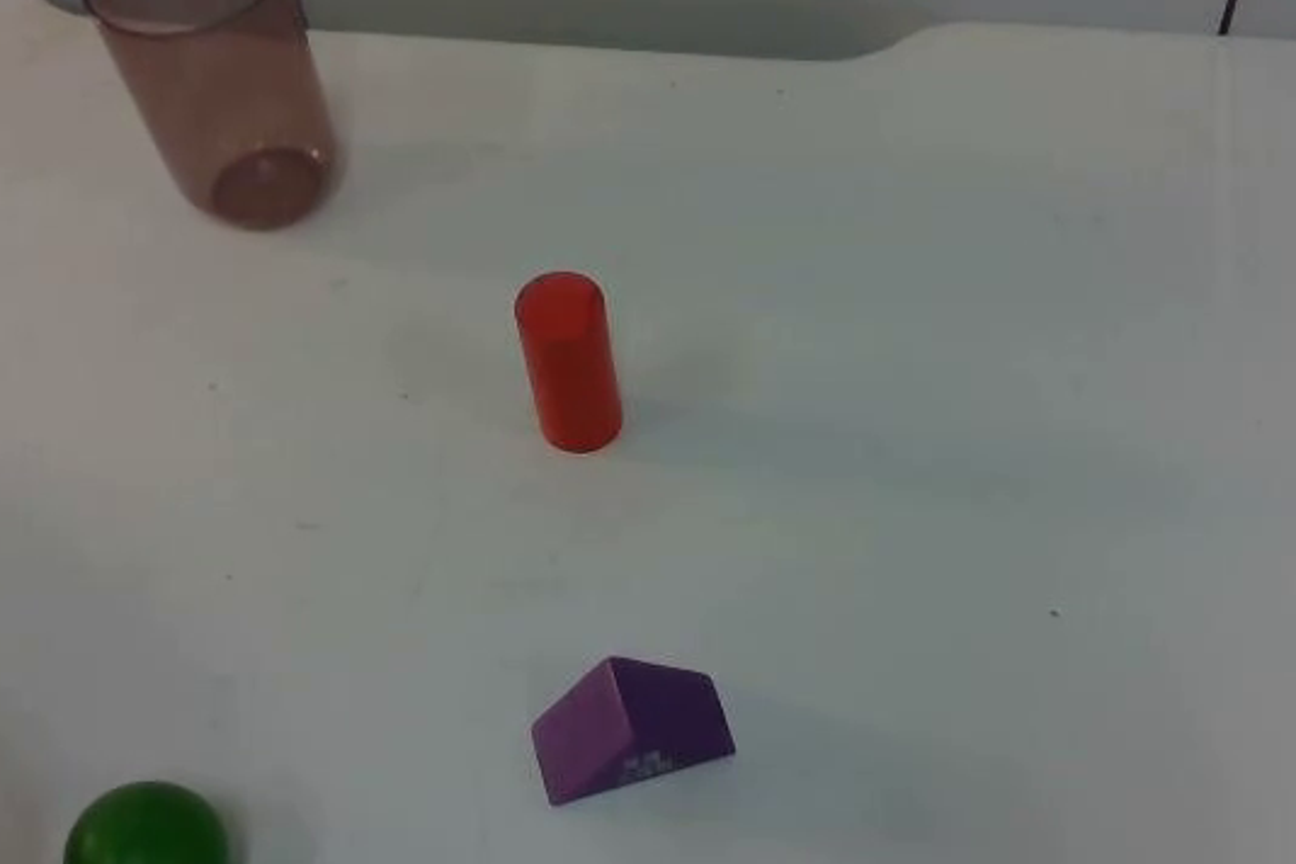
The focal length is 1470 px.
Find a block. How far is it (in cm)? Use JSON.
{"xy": [632, 724], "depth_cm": 42.1}
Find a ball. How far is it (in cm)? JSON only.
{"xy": [146, 857], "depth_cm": 40.6}
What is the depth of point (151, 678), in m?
0.478
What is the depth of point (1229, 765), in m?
0.442
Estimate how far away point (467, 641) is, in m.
0.479
